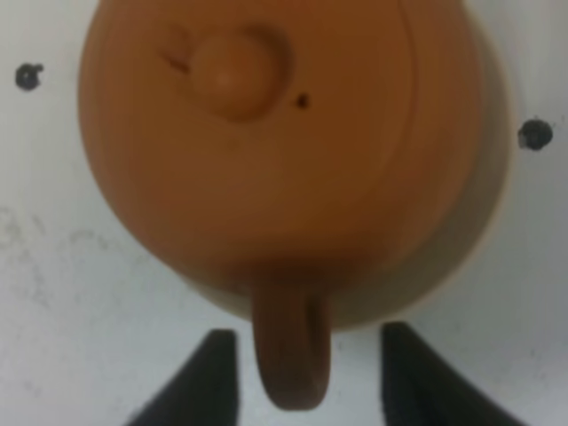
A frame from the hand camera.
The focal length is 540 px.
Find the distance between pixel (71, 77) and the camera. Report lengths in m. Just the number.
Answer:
0.176
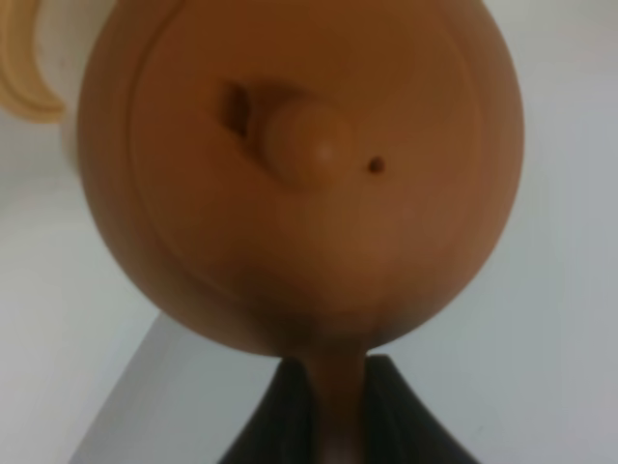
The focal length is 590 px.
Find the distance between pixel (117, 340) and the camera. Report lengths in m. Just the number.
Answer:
0.377
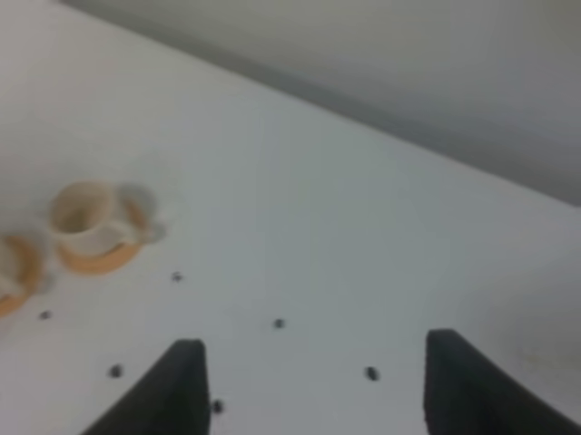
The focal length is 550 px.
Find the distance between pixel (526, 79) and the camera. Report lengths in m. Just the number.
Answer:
0.419
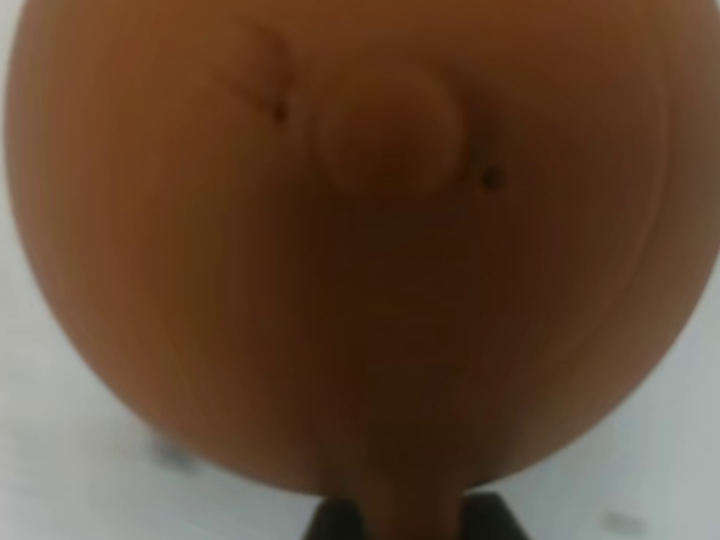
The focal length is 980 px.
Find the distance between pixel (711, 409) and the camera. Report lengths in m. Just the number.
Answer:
0.379
